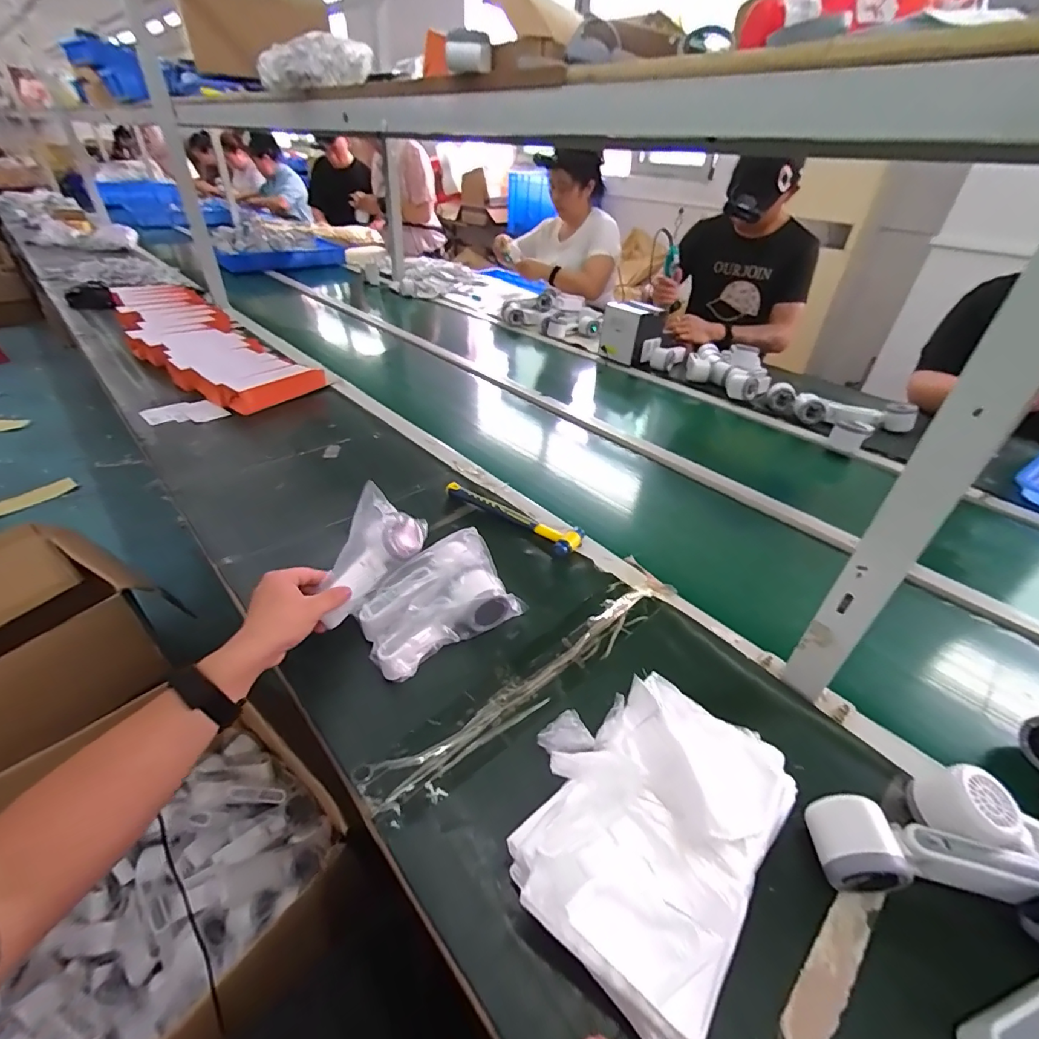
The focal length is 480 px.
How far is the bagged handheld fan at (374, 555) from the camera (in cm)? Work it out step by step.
Edges: (381, 491), (325, 629)
Physical size across the line of sight: about 18.3 cm
Size in pixels = sqrt((381 - 325)^2 + (629 - 491)^2) = 149 px
Depth = focal length * physical size / size in pixels = 480 * 18.3 / 149 = 59.0 cm
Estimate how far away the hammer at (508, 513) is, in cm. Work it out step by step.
Edges: (447, 493), (580, 545)
Physical size across the line of sight: about 22.5 cm
Size in pixels = sqrt((580 - 447)^2 + (545 - 493)^2) = 143 px
Depth = focal length * physical size / size in pixels = 480 * 22.5 / 143 = 75.5 cm
